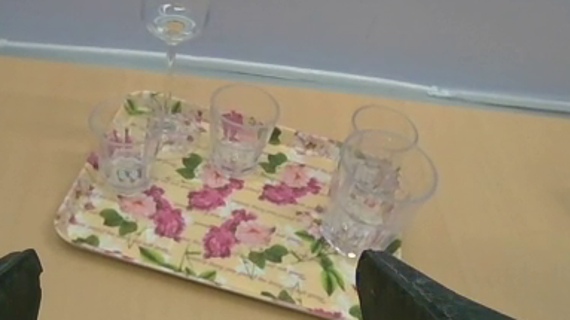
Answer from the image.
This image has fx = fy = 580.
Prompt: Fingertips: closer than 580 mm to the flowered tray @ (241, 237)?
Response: yes

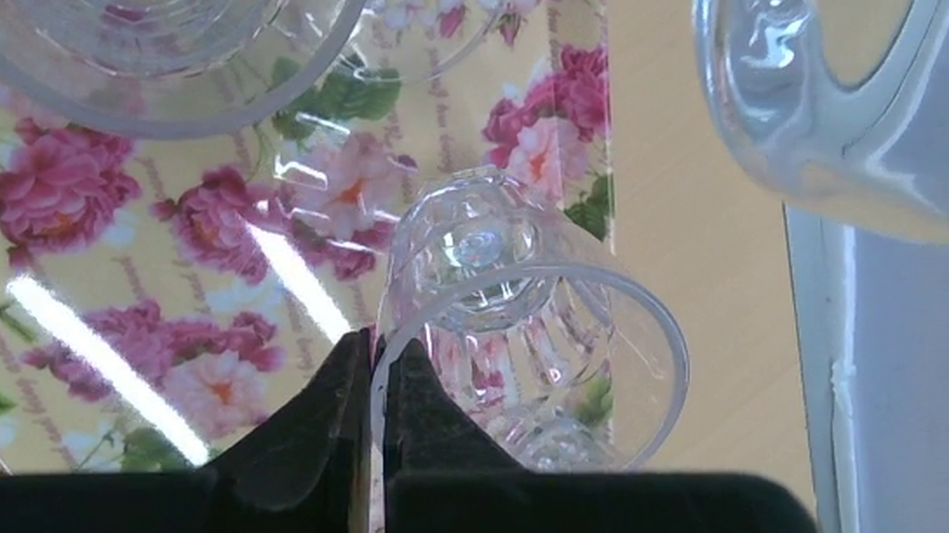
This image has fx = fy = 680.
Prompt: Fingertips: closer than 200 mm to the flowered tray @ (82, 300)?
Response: yes

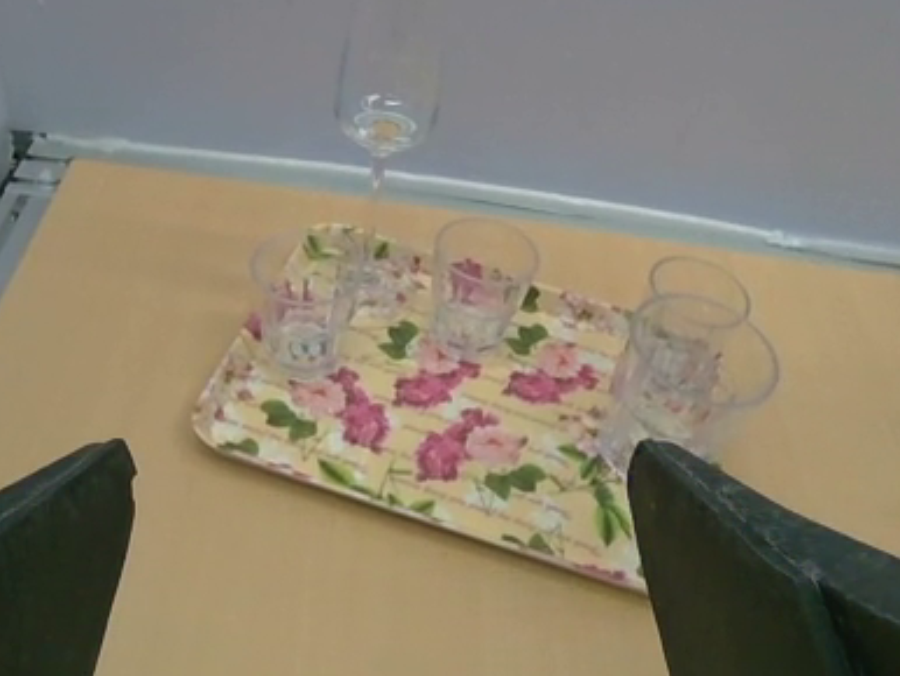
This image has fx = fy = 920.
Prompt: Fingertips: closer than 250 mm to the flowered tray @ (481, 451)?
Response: no

